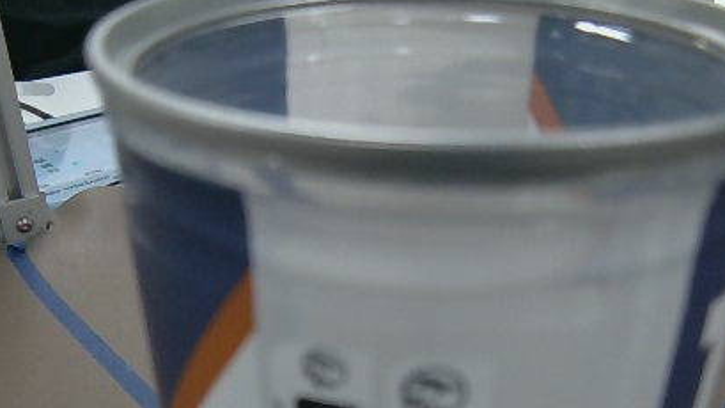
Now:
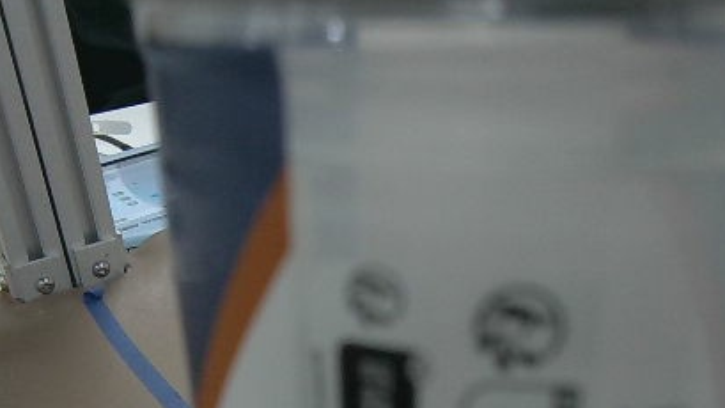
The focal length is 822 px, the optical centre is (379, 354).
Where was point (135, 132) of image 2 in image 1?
[57, 96]
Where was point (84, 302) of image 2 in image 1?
[7, 255]
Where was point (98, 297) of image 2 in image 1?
[21, 250]
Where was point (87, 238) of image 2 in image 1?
[11, 195]
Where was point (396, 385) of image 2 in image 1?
moved
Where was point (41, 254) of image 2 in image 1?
out of view
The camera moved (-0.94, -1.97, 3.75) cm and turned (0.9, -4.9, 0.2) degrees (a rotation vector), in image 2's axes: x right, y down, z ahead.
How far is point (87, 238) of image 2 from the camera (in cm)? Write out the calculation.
Same point in image 1: (11, 195)
Lens distortion: small
Without the rotation = (11, 195) rotated by (-0.9, 4.9, -0.2) degrees = (93, 215)
Shift in y = 215 - 238 = -23 px
Pixels from centre = 215 - 354 = -139 px
Depth = (focal length * move down - pixels from centre * move ahead) / shift = (822 * (-1.97) - (-139) * 3.75) / (-23) = (-1619.34 - (-521.25)) / (-23) = -1098.09 / (-23) = 47.7 cm
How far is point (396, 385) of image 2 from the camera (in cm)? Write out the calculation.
Same point in image 1: it moved, so can't triangulate
Estimated depth ≈ 8.1 cm
